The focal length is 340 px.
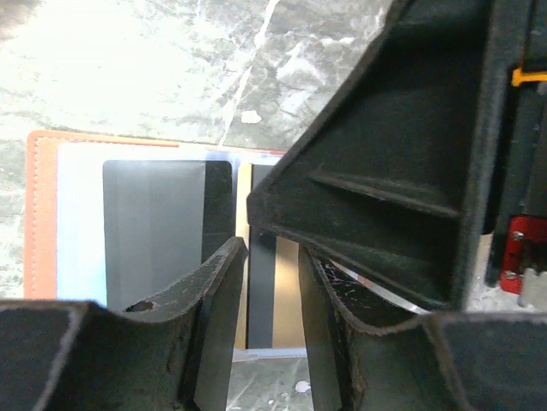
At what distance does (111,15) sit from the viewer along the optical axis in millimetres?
145

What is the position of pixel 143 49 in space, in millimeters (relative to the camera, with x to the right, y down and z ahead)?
(-58, -70, 149)

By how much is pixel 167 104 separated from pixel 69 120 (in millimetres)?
41

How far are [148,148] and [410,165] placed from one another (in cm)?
11.3

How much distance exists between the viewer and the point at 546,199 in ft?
0.24

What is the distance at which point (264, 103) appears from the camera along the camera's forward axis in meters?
0.16

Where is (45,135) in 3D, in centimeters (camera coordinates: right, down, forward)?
(-9.6, -3.0, 14.0)

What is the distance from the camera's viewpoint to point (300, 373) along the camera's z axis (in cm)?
17.6

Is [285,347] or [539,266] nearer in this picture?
[539,266]

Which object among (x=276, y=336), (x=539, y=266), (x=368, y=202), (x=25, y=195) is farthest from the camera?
(x=276, y=336)

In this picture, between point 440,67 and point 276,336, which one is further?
point 276,336

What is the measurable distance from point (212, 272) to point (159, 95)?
0.303ft

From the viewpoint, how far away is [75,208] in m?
0.14

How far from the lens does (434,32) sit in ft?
0.23

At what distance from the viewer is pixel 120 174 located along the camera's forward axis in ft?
0.49

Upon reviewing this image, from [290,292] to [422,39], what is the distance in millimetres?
122

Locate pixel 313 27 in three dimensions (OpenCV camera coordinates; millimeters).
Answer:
(20, -89, 169)

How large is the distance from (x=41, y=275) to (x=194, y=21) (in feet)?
0.43

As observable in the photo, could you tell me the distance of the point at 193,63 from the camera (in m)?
0.15

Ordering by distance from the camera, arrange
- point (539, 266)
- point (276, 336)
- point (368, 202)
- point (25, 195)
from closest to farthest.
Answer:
1. point (539, 266)
2. point (368, 202)
3. point (25, 195)
4. point (276, 336)

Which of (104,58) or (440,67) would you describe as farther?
(104,58)

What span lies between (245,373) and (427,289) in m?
0.12

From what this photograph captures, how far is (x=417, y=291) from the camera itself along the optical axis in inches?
3.24
